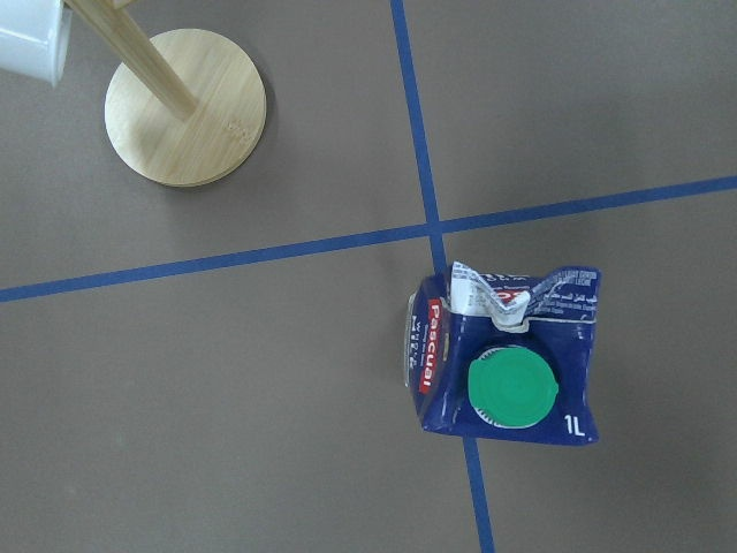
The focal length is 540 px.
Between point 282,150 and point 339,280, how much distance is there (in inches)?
4.43

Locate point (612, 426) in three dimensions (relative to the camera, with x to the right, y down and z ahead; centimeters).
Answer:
(17.9, 10.8, 39.4)

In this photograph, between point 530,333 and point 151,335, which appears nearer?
point 530,333

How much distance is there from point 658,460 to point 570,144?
9.62 inches

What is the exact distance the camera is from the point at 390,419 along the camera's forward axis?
1.311 ft

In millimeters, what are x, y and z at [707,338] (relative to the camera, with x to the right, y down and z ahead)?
(252, 44, 398)

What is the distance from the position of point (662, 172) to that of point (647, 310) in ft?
0.352

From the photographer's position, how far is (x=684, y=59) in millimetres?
419

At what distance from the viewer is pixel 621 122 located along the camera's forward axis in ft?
1.363

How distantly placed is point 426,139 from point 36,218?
1.030 feet

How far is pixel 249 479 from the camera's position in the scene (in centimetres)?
39.8

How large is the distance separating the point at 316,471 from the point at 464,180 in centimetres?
24.8

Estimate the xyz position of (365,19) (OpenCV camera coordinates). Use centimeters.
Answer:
(-0.3, -20.9, 43.0)

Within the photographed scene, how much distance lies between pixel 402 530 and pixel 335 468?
0.066 m

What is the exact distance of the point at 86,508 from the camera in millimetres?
400

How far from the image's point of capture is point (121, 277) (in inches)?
16.37

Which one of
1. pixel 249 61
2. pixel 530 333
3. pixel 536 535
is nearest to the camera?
pixel 530 333

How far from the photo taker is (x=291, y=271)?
41.2 centimetres

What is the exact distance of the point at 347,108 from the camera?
42.3 centimetres

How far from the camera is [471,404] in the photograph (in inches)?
8.48

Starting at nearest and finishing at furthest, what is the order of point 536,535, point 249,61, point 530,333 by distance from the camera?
point 530,333, point 536,535, point 249,61

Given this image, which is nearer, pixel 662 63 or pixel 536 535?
pixel 536 535
